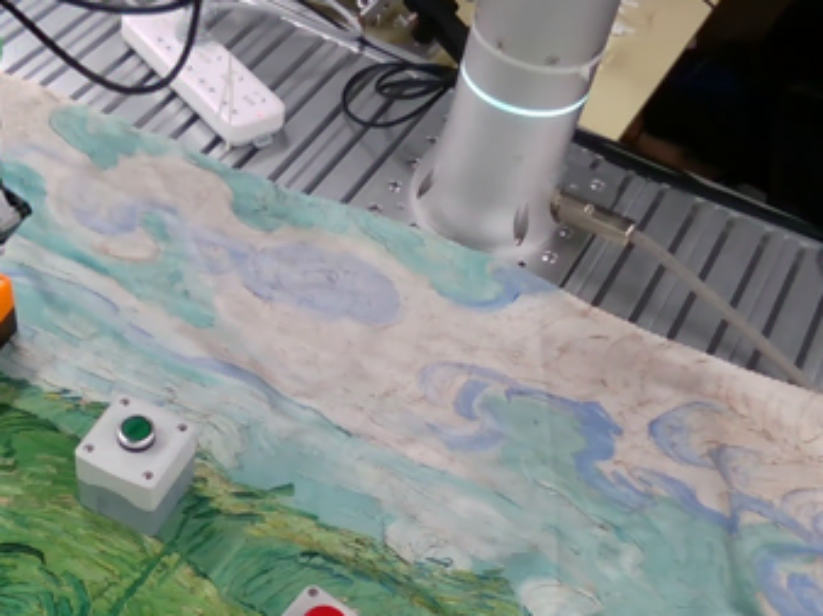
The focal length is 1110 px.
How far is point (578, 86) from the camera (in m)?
1.010
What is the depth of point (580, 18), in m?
0.943
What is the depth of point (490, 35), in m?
0.987
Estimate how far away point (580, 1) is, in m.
0.929
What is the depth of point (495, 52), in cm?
99.1
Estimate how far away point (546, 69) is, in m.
0.982
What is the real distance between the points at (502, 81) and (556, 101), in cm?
5.3
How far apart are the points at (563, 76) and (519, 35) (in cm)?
5.8
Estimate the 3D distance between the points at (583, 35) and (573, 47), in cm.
1.3
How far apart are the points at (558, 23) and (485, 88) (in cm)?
9.9
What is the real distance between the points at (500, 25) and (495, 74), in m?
0.046
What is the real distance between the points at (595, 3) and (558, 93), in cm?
9.1
